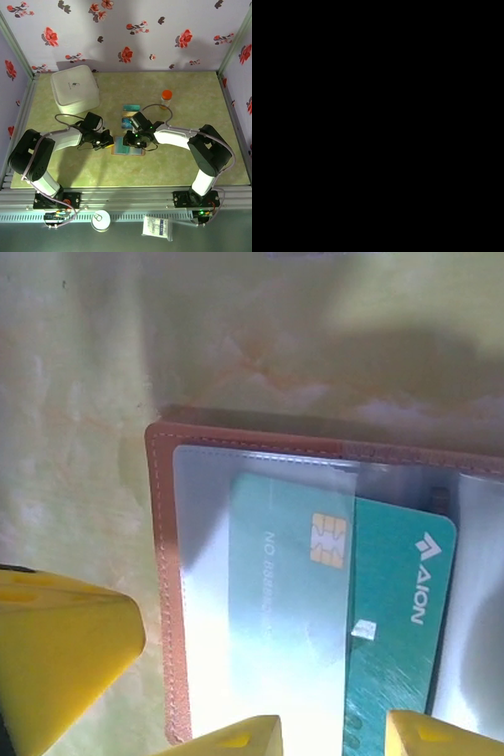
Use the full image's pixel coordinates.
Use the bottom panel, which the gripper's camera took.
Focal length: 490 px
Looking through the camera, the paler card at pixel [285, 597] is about 115 millimetres away.
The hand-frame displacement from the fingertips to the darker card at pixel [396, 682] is 14 millimetres right, 1 millimetre up and 14 millimetres forward.
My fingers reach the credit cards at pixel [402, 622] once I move 14 millimetres right, 16 millimetres up and 16 millimetres forward.
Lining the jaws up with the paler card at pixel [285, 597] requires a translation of 11 millimetres left and 13 millimetres up.
